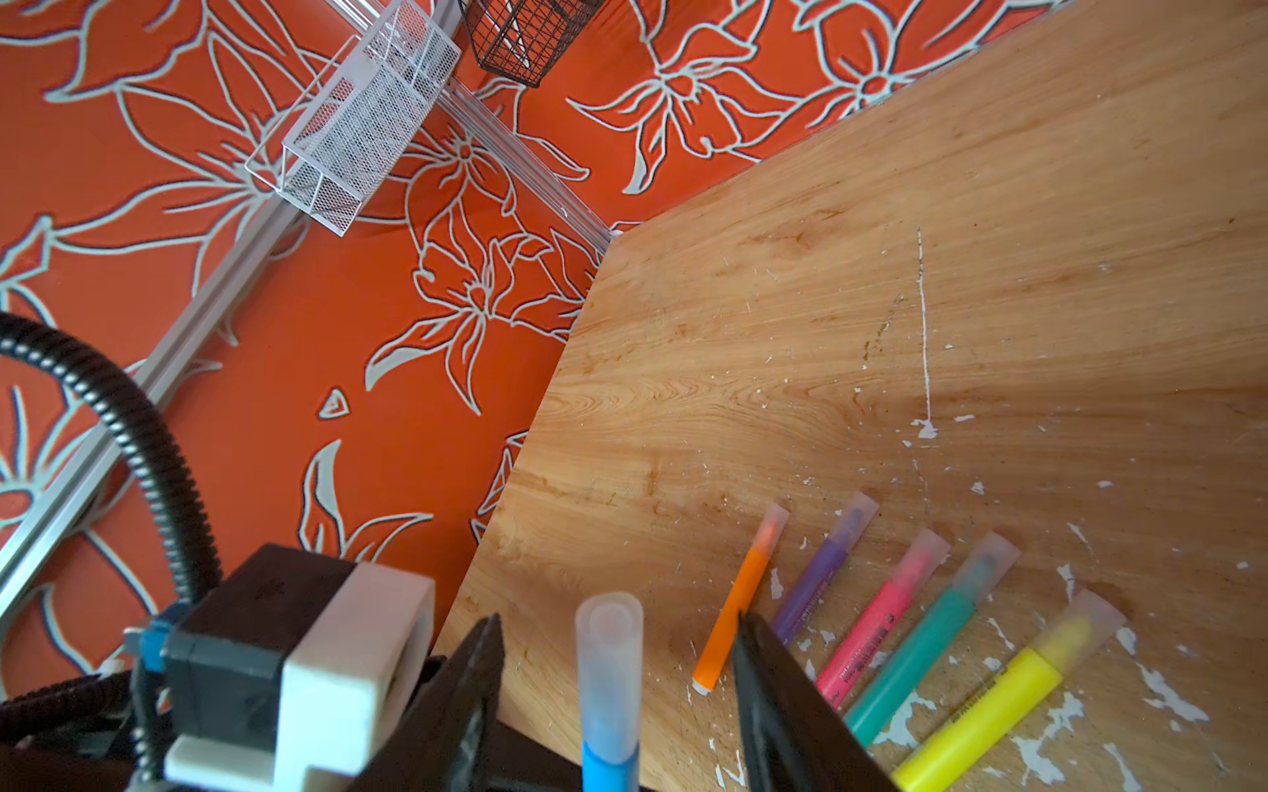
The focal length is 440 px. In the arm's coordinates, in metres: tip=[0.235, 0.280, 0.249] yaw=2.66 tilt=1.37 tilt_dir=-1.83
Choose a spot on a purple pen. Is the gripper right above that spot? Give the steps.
Purple pen: at (834, 551)
Where the gripper would land: (642, 646)
Offset right in the image ≈ -0.026 m, ignoring height (the point only appears right of the landing spot because of the viewpoint)
Offset up in the image ≈ 0.102 m
Image right, in the arm's axes = (cos(yaw), sin(yaw)) = (cos(2.66), sin(2.66)) = (-0.886, 0.463)
Image up, in the arm's axes = (-sin(yaw), cos(yaw)) = (-0.463, -0.886)
Move = offset right × image right + offset up × image up = -0.026 × (-0.886, 0.463) + 0.102 × (-0.463, -0.886) = (-0.024, -0.102) m
New position = tip + move = (0.235, 0.280) + (-0.024, -0.102) = (0.211, 0.178) m
Distance to move = √((-0.024)² + (-0.102)²) = 0.105 m
Lined up (within 0.02 m)? 0.105 ≥ 0.02, so no
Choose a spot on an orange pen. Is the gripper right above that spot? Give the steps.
Orange pen: at (746, 584)
Where the gripper would land: (642, 646)
Offset right in the image ≈ -0.094 m, ignoring height (the point only appears right of the landing spot because of the viewpoint)
Offset up in the image ≈ 0.103 m
Image right, in the arm's axes = (cos(yaw), sin(yaw)) = (cos(2.66), sin(2.66)) = (-0.886, 0.463)
Image up, in the arm's axes = (-sin(yaw), cos(yaw)) = (-0.463, -0.886)
Move = offset right × image right + offset up × image up = -0.094 × (-0.886, 0.463) + 0.103 × (-0.463, -0.886) = (0.036, -0.135) m
New position = tip + move = (0.235, 0.280) + (0.036, -0.135) = (0.271, 0.145) m
Distance to move = √(0.036² + (-0.135)²) = 0.140 m
Lined up (within 0.02 m)? 0.140 ≥ 0.02, so no
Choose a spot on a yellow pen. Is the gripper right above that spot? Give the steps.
Yellow pen: at (1090, 620)
Where the gripper would land: (642, 646)
Offset right in the image ≈ 0.068 m
Offset up in the image ≈ 0.038 m
Image right, in the arm's axes = (cos(yaw), sin(yaw)) = (cos(2.66), sin(2.66)) = (-0.886, 0.463)
Image up, in the arm's axes = (-sin(yaw), cos(yaw)) = (-0.463, -0.886)
Move = offset right × image right + offset up × image up = 0.068 × (-0.886, 0.463) + 0.038 × (-0.463, -0.886) = (-0.078, -0.002) m
New position = tip + move = (0.235, 0.280) + (-0.078, -0.002) = (0.157, 0.278) m
Distance to move = √((-0.078)² + (-0.002)²) = 0.078 m
Lined up (within 0.02 m)? 0.078 ≥ 0.02, so no
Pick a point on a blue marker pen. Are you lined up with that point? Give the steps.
Blue marker pen: at (618, 732)
Where the gripper would land: (642, 646)
Offset right in the image ≈ -0.020 m
Offset up in the image ≈ -0.011 m
Image right, in the arm's axes = (cos(yaw), sin(yaw)) = (cos(2.66), sin(2.66)) = (-0.886, 0.463)
Image up, in the arm's axes = (-sin(yaw), cos(yaw)) = (-0.463, -0.886)
Move = offset right × image right + offset up × image up = -0.020 × (-0.886, 0.463) + (-0.011) × (-0.463, -0.886) = (0.023, 0.000) m
New position = tip + move = (0.235, 0.280) + (0.023, 0.000) = (0.258, 0.280) m
Distance to move = √(0.023² + 0.000²) = 0.023 m
Lined up (within 0.02 m)? 0.023 ≥ 0.02, so no
